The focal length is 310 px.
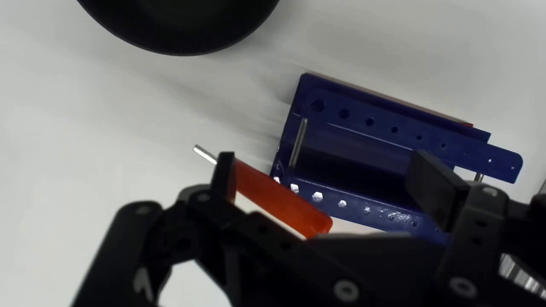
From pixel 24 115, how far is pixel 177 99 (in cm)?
17.2

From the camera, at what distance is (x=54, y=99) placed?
35.2 cm

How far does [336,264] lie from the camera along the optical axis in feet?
0.24

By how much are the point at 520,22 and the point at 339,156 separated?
0.825 ft

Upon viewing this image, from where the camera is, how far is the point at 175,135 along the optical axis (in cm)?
35.9

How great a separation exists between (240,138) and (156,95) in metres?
0.10

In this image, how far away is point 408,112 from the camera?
0.33 meters

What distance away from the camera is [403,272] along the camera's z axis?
8.1 centimetres

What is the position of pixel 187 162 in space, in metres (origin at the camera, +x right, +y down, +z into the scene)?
(-0.102, 0.008, 0.362)

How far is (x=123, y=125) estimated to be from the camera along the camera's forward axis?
14.03 inches

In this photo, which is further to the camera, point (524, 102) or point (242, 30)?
point (524, 102)

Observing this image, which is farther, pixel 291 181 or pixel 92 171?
pixel 92 171

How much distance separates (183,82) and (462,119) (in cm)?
32.1

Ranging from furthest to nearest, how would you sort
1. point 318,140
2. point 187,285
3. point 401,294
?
1. point 187,285
2. point 318,140
3. point 401,294

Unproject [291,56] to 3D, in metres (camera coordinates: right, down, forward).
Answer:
(0.019, -0.111, 0.350)

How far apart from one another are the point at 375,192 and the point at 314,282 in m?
0.27

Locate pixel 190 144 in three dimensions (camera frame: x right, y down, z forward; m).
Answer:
(-0.098, -0.012, 0.360)

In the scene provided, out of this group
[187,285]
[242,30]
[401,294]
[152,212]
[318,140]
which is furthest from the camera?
[187,285]

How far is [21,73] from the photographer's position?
1.143ft

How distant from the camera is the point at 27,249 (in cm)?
37.0

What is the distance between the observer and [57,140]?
0.36 metres

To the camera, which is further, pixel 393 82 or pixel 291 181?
pixel 393 82

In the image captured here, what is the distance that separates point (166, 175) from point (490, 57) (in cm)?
39.1
